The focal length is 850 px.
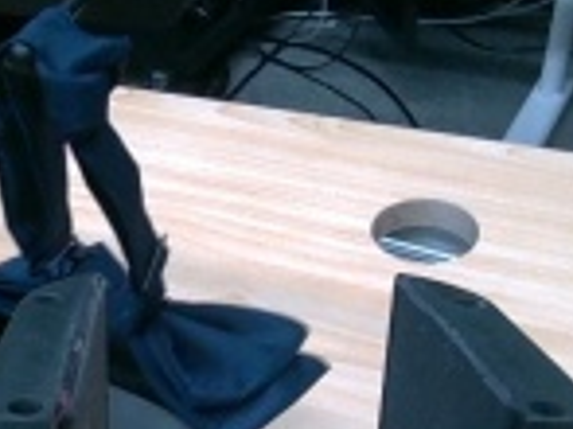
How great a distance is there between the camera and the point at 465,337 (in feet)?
0.292

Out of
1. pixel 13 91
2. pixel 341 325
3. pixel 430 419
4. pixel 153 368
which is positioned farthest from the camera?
pixel 341 325

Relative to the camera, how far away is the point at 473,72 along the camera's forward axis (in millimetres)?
1849

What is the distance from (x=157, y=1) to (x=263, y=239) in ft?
0.686

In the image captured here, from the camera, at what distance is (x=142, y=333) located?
0.239 m

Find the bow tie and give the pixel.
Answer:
(134, 267)

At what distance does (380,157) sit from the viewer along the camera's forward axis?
0.471m

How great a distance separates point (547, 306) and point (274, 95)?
1.472 metres

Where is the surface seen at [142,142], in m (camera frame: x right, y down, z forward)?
(-0.085, -0.041, 0.498)

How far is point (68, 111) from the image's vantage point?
19.4 cm

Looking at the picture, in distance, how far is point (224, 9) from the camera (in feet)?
6.134

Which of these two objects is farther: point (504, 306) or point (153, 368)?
point (504, 306)

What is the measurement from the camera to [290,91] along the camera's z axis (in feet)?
5.982

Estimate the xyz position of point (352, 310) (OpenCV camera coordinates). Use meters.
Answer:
(0.028, 0.043, 0.377)

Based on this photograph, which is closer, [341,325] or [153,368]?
[153,368]

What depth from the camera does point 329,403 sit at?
0.335 meters

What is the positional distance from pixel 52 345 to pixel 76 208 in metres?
0.377

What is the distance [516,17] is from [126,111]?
64.51 inches
